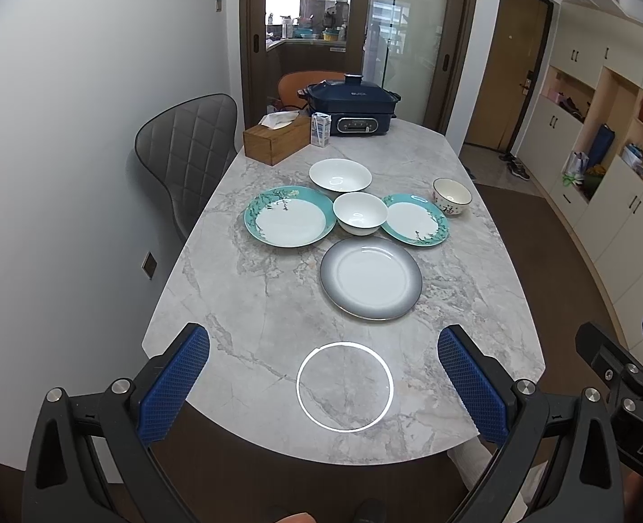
[request] Estimate the real-world distance between the spot at pixel (259, 281) and the spot at pixel (408, 268). [millimeters] Leave out the unit.
[reply] 303
[request] At what distance from the camera does the spot at pixel (533, 122) appear, in millimeters? Leave out the unit.
[reply] 2405
[request] The spot at pixel (372, 380) and the spot at pixel (259, 281): which one is nearer to the camera?
[reply] spot at pixel (372, 380)
[request] Of the spot at pixel (412, 54) and the spot at pixel (408, 268), which is a longer way from the camera?
[reply] spot at pixel (412, 54)
